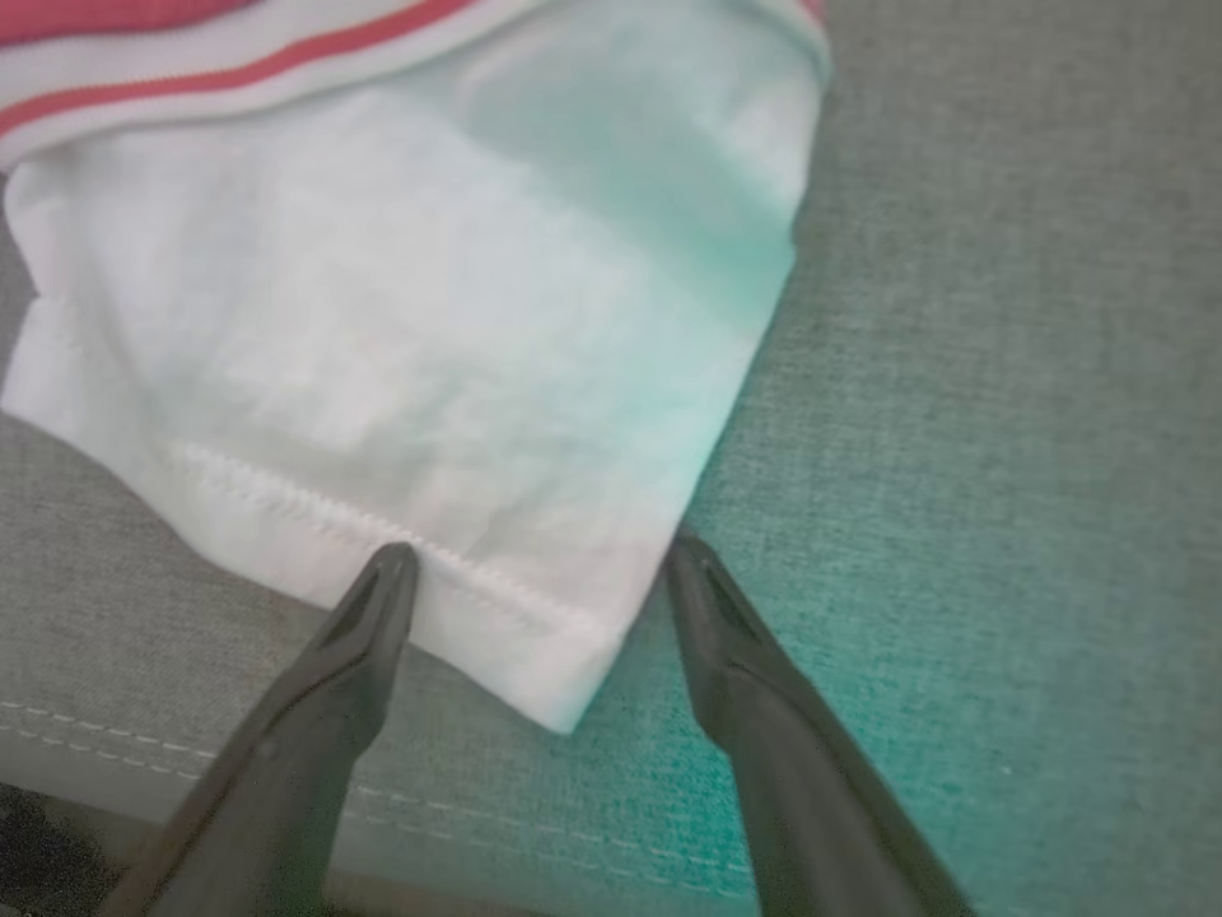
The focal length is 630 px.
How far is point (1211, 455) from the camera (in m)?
0.09
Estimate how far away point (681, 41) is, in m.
0.08
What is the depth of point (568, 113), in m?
0.09
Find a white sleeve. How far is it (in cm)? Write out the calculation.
Location: (401, 293)
Edges: (129, 113), (738, 396)
Size in pixels = √((738 - 129)² + (396 - 113)²) = 672 px
Physical size ≈ 10.9 cm
Distance = focal length × physical size / size in pixels = 630 × 10.9 / 672 = 10.2 cm
